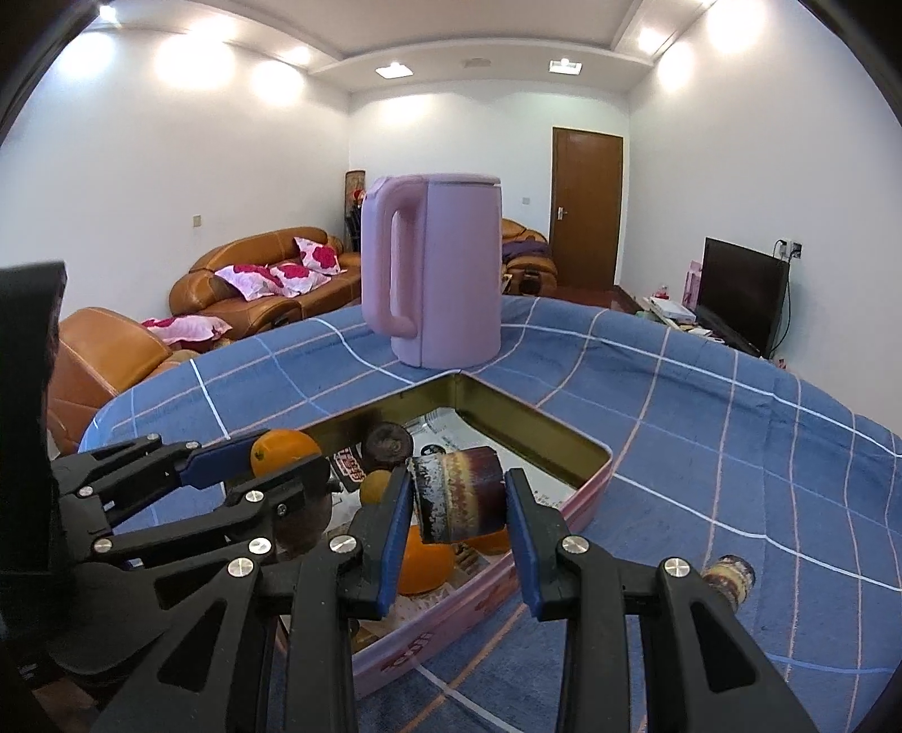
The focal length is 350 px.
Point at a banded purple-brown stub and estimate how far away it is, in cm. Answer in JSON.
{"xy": [458, 489], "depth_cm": 10.8}
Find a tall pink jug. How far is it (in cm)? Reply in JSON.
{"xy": [430, 286], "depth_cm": 34.5}
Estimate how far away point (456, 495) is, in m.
0.107
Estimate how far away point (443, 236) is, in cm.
32.0
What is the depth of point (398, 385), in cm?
35.3
